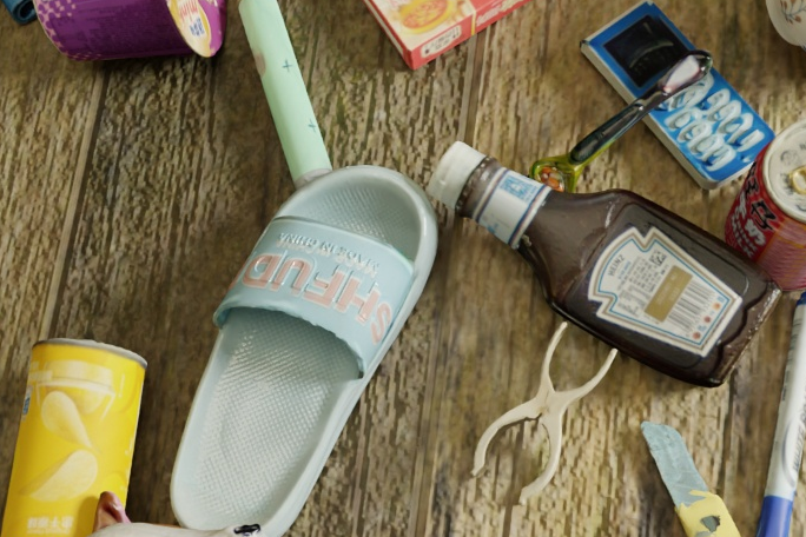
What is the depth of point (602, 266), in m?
0.584
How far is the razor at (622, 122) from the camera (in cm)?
62.9
